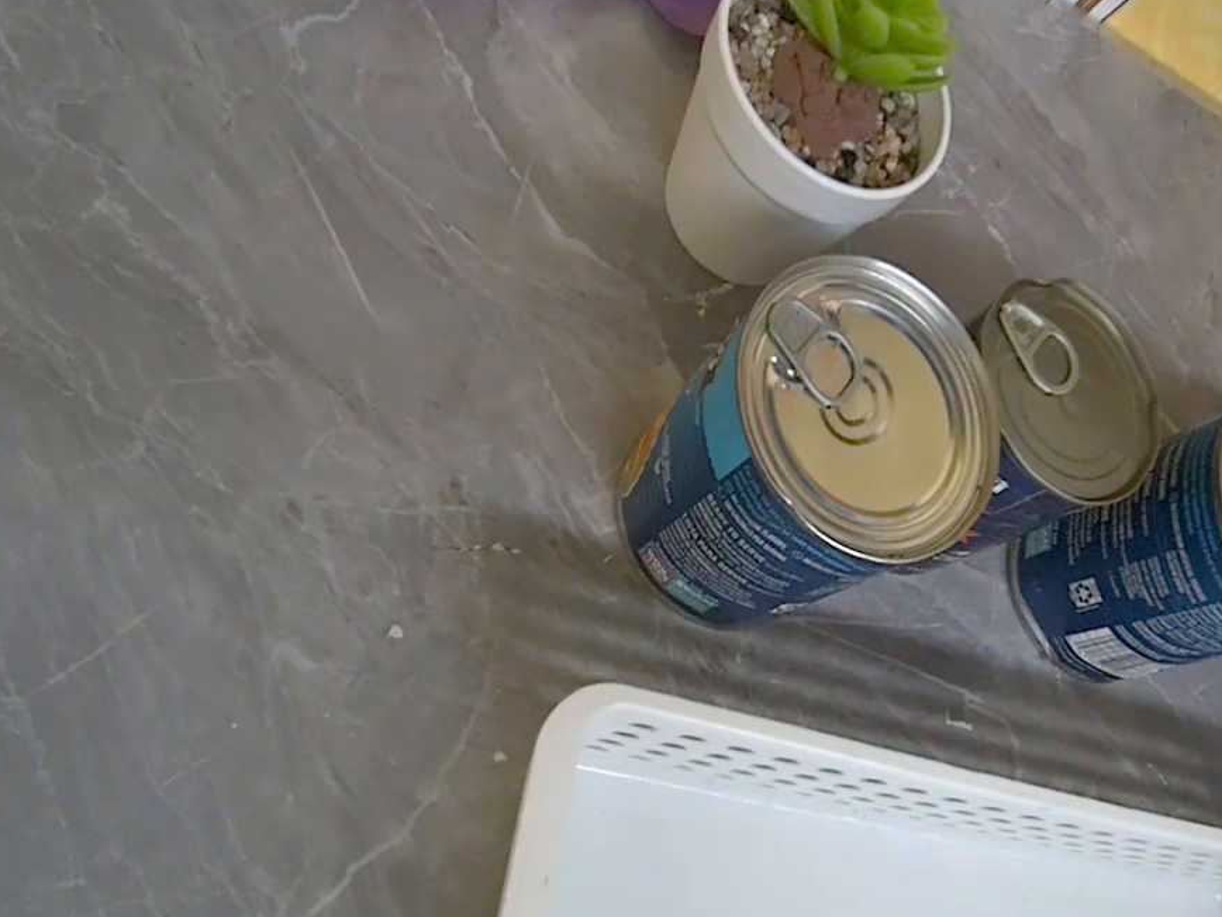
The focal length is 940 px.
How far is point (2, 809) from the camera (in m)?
0.249
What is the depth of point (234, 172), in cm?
31.8
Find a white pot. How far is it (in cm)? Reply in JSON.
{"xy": [752, 204], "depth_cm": 33.3}
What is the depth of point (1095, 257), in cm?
49.4
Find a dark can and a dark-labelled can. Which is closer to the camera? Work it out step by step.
Dark can: at (1062, 364), depth ≈ 30.9 cm
Dark-labelled can: at (808, 475), depth ≈ 25.5 cm
Comparison: 25.5 < 30.9
Closer: dark-labelled can
